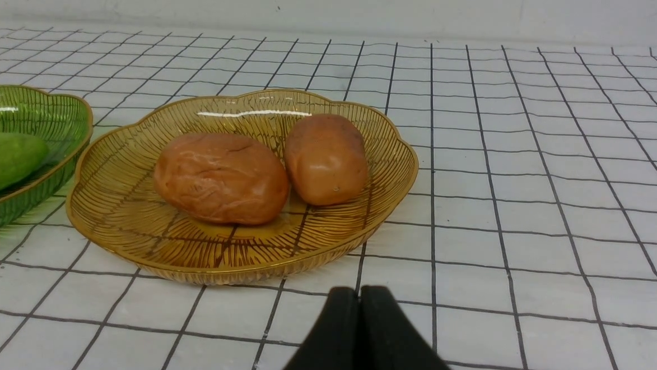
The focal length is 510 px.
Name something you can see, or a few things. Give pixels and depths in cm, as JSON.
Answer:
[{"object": "potatoes", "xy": [220, 178], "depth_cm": 33.7}, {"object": "amber plate", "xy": [119, 217], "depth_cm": 37.8}]

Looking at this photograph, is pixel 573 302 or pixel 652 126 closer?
pixel 573 302

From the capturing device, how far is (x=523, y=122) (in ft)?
1.67

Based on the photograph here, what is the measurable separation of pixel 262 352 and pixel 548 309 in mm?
173

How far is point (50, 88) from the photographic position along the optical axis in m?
0.60

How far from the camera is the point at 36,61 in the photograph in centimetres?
66.8

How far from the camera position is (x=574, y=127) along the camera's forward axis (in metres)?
0.50

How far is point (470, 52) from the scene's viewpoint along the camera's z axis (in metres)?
0.68

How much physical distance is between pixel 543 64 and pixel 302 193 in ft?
1.43

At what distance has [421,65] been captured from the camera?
25.29 inches

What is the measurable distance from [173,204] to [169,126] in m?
0.12

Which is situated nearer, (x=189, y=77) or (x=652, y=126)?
(x=652, y=126)

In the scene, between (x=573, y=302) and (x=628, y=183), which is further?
(x=628, y=183)

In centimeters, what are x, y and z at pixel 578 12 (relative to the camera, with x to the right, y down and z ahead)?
(33.1, -22.9, 67.2)

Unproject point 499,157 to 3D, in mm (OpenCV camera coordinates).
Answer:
(154, -24, 452)

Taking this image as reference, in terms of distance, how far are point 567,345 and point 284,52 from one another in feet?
1.71

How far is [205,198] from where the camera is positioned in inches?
13.39

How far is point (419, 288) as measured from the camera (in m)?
0.32
